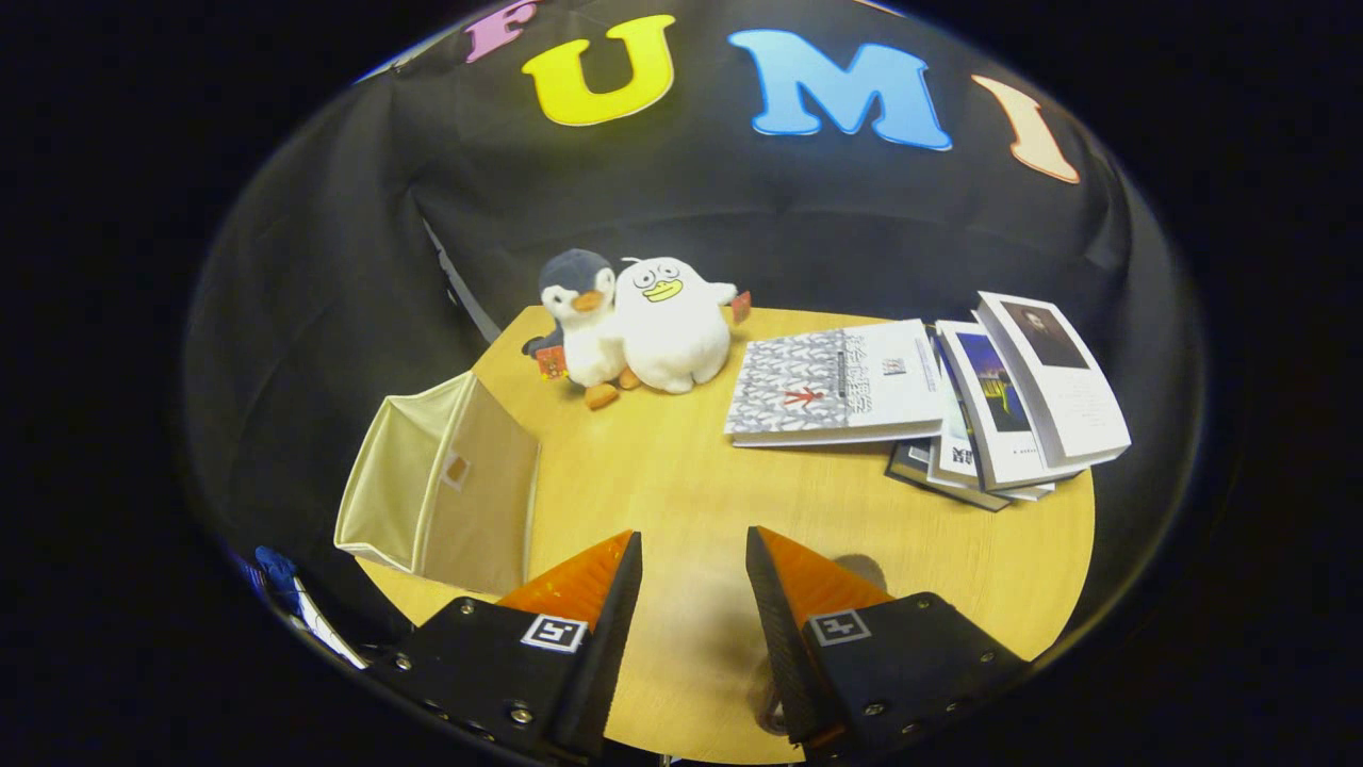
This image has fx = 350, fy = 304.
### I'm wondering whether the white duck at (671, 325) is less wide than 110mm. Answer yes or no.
No

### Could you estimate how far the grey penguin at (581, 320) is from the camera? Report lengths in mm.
I'd say 428mm.

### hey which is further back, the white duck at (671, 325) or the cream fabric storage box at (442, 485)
My answer is the white duck.

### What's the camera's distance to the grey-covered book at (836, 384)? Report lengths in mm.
It's 365mm away.

